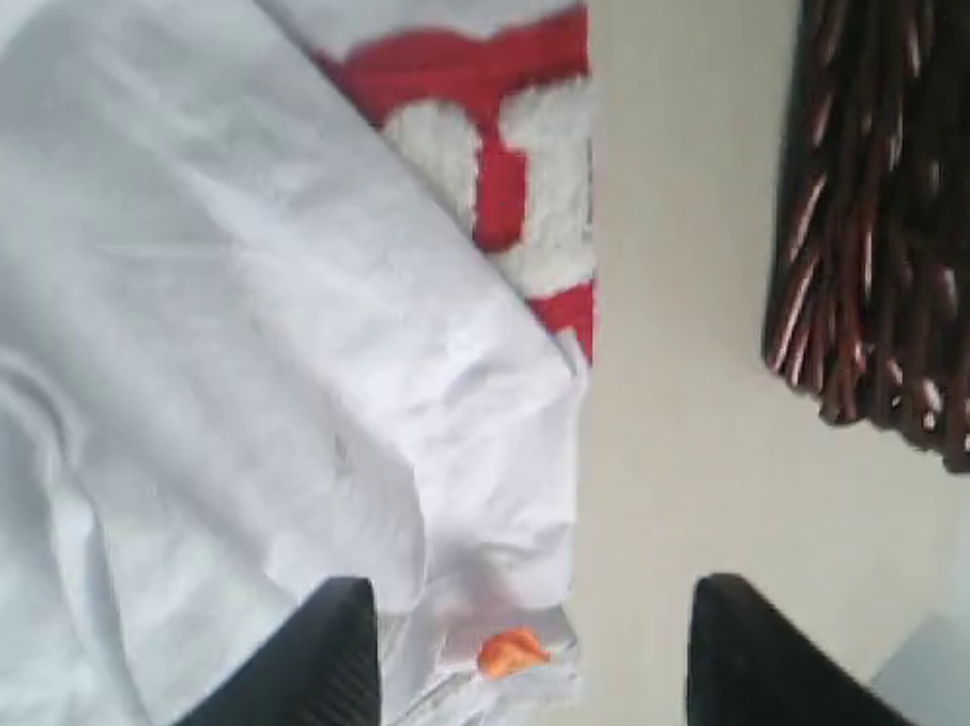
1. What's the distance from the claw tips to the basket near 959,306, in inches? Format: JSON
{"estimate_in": 8.4}
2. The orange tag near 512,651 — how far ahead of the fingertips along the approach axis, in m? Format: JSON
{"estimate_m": 0.127}
